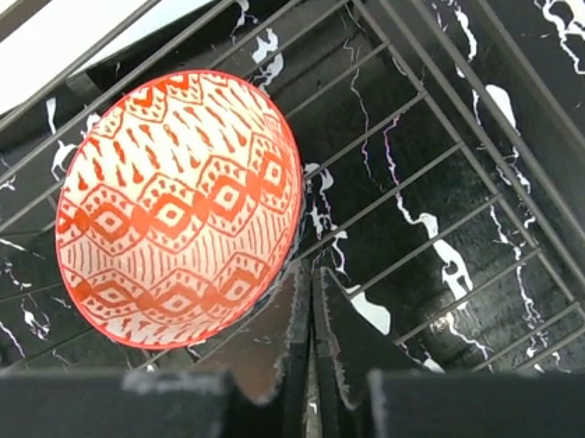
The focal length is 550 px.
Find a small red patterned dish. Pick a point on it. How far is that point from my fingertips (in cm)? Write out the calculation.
Where the fingertips would meet: pixel (310, 279), depth: about 14.9 cm
Small red patterned dish: pixel (179, 209), depth: about 23.1 cm
Ahead = object depth - fingertip depth = 23.1 - 14.9 = 8.2 cm
Right of the fingertips: about -5.6 cm
Down from the fingertips: about -1.9 cm
Straight-line distance = sqrt(ahead^2 + right^2 + down^2) = sqrt(8.2^2 + (-5.6)^2 + (-1.9)^2) = 10.1 cm
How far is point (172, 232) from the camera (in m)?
0.23
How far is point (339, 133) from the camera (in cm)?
29.0
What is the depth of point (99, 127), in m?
0.23
